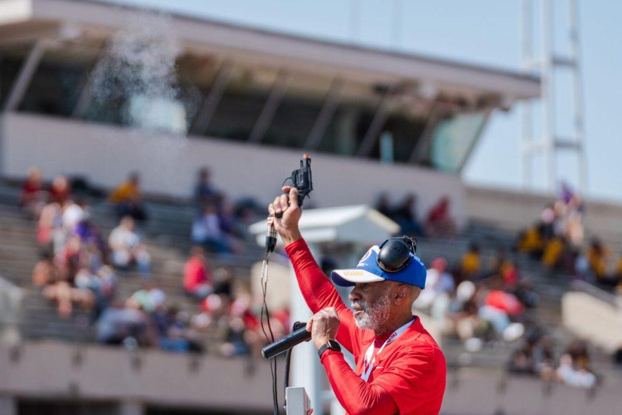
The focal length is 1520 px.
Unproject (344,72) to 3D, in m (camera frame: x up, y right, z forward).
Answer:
(2.76, 0.68, 31.01)

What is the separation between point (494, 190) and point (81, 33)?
12392 millimetres

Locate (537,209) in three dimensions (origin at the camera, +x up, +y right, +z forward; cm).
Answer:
(-5, 537, 3589)

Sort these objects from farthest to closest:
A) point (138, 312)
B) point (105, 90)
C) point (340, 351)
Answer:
1. point (105, 90)
2. point (138, 312)
3. point (340, 351)

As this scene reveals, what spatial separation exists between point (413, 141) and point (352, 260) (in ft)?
67.0

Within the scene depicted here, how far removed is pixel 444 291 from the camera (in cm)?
2408

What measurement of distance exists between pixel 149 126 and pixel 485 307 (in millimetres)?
6610

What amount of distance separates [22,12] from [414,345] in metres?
20.5

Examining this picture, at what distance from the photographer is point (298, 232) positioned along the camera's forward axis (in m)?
6.93

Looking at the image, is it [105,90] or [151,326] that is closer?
[151,326]

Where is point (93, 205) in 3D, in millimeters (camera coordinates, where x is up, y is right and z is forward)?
(35, -3601, 25130)

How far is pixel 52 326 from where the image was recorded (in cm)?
1905

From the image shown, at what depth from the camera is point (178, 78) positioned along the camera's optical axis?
29.3m

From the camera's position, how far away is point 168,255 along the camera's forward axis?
23.7 metres

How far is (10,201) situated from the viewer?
79.1 feet

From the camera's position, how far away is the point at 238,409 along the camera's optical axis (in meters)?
20.5

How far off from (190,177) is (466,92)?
7.27m

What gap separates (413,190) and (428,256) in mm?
4338

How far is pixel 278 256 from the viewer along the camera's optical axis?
24.6 metres

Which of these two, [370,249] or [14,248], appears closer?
[370,249]

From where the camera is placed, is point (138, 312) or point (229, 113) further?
point (229, 113)

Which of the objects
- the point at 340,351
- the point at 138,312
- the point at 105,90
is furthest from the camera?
the point at 105,90

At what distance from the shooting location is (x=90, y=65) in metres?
27.2
